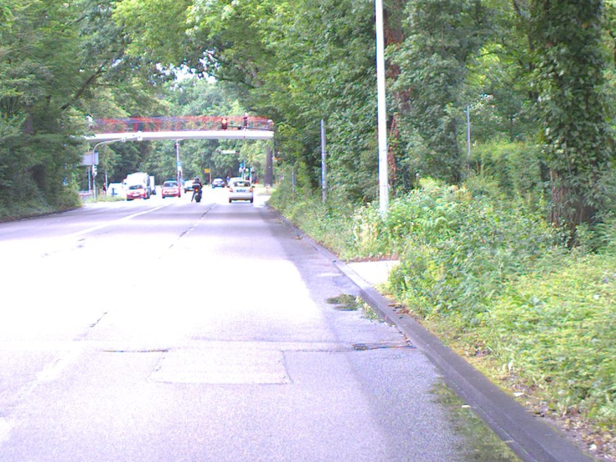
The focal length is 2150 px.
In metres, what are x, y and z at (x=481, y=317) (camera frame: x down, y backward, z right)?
(0.76, -18.91, 1.52)

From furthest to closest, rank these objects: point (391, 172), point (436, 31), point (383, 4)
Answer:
point (391, 172), point (383, 4), point (436, 31)

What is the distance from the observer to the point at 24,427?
12.7 m

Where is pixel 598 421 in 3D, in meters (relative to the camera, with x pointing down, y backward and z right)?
(1.05, -11.96, 1.61)

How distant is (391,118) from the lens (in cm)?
4619

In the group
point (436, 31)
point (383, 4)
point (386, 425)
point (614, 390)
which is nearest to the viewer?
point (614, 390)

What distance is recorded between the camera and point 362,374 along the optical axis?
53.2ft

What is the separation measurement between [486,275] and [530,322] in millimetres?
4309

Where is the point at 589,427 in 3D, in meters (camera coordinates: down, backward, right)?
(1.07, -11.82, 1.54)

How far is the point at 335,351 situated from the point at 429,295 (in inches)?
117

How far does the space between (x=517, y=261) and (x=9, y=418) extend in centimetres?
643

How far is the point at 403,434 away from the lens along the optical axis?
1266 cm

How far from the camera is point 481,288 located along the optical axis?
1866 cm

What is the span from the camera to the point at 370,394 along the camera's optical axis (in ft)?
49.3

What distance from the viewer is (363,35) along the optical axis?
47.0 meters

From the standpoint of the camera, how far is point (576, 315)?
1416 centimetres

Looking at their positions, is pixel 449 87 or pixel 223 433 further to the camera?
pixel 449 87

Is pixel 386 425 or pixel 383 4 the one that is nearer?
pixel 386 425

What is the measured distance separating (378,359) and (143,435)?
18.6 ft

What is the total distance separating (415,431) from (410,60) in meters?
30.6

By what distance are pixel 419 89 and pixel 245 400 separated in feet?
94.1

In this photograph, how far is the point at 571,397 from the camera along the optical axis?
41.3 ft
